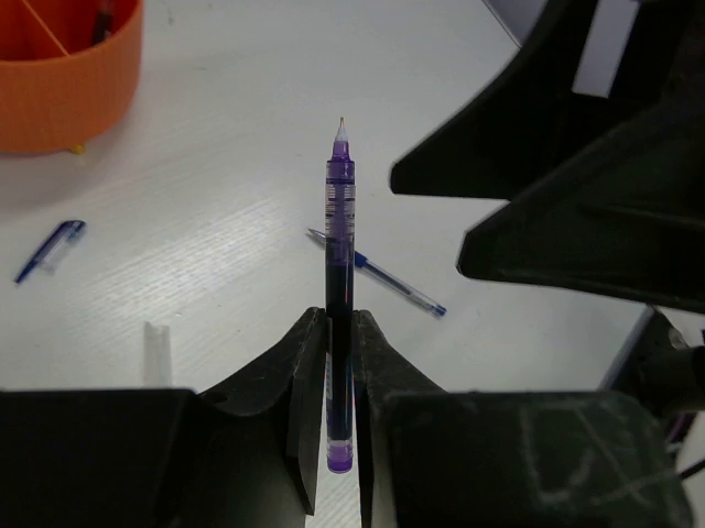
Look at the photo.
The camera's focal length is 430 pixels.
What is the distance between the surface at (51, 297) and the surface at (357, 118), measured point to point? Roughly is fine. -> 12 in
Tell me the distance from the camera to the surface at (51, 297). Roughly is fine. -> 10 in
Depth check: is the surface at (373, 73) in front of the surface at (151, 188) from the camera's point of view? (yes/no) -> No
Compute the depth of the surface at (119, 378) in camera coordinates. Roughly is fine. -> 10 in
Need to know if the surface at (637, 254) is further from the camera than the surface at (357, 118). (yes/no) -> No
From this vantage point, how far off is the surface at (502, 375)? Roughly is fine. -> 15 in
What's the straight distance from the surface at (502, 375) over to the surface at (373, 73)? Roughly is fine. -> 13 in
